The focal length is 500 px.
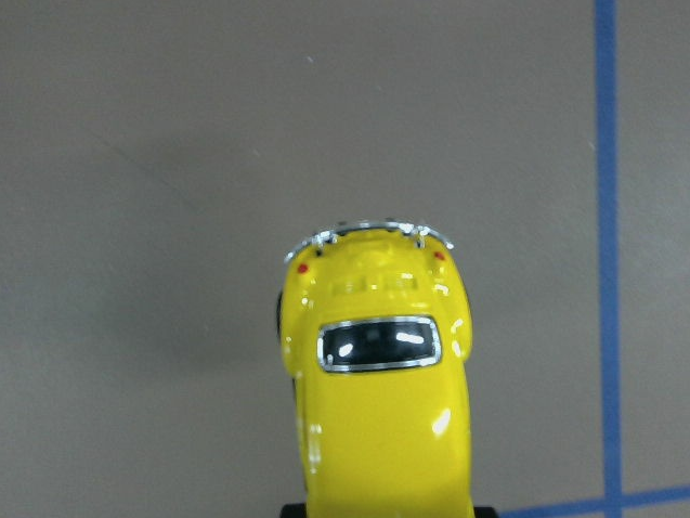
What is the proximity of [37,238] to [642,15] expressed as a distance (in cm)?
32.0

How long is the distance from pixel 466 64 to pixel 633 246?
0.422 ft

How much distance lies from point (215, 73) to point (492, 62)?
0.441 ft

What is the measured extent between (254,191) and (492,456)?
0.649 feet

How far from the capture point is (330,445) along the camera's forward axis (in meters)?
0.102

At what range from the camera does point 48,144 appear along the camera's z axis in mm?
247

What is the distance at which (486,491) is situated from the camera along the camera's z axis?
0.942 feet

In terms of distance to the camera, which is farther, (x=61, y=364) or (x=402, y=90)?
(x=61, y=364)

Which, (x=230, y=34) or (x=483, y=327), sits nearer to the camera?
(x=230, y=34)

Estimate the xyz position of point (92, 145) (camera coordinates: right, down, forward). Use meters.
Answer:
(-0.125, -0.056, 0.247)

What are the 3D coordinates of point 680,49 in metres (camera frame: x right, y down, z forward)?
(0.164, -0.103, 0.243)

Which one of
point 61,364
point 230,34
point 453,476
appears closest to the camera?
point 453,476

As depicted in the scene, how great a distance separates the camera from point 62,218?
0.834ft

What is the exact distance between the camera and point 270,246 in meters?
0.257

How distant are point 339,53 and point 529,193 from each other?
118mm

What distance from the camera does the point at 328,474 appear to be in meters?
0.103

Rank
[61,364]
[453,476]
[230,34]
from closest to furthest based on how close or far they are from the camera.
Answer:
1. [453,476]
2. [230,34]
3. [61,364]

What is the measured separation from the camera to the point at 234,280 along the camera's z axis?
26.0 centimetres

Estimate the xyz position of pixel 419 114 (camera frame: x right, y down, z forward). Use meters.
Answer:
(0.037, -0.072, 0.247)

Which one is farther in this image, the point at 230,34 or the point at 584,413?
the point at 584,413

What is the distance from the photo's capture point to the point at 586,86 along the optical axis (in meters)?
0.245

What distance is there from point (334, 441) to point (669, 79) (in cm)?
25.1

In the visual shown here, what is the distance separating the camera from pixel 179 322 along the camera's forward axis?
26.5cm
